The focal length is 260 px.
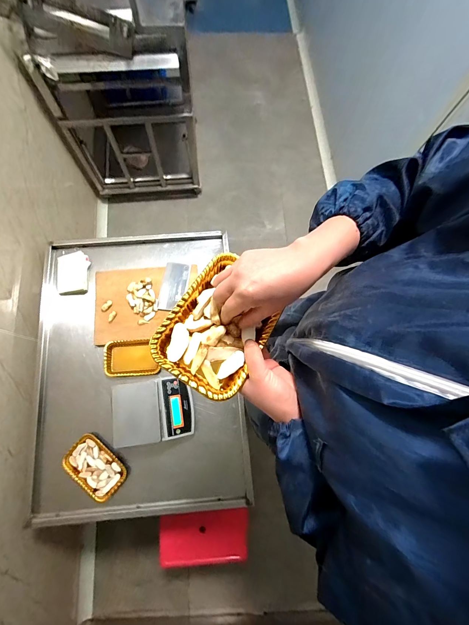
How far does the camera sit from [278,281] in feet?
0.911

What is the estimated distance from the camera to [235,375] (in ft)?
1.054

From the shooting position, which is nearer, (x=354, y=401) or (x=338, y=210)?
(x=354, y=401)

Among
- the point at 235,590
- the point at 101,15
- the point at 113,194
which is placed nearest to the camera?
the point at 101,15

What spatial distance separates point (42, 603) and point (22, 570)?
0.200 meters

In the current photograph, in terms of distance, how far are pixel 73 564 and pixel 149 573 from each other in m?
0.332

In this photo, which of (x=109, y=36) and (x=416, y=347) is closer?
(x=416, y=347)

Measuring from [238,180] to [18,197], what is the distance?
1235 millimetres

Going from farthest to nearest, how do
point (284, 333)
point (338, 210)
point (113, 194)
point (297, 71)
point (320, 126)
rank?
point (297, 71)
point (320, 126)
point (113, 194)
point (284, 333)
point (338, 210)

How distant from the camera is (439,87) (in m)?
1.094

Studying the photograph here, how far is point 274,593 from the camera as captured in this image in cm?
107.4

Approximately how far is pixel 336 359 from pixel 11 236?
106.1 cm

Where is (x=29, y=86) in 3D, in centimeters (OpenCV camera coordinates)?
(-81.7, -89.2, 104.7)

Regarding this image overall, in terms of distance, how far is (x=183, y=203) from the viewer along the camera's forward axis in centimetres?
162.1

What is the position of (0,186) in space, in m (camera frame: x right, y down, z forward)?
(-0.751, -0.400, 0.820)

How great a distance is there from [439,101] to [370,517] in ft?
5.154

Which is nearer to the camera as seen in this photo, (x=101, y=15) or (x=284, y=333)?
(x=284, y=333)

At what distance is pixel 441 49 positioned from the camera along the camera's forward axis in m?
0.929

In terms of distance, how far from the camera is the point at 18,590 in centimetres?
65.5

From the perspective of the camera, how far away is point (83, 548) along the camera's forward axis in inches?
39.29

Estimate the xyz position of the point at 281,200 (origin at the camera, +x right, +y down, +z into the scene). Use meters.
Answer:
(0.291, -0.699, 1.700)

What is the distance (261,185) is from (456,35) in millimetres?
1003

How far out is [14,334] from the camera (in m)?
0.792
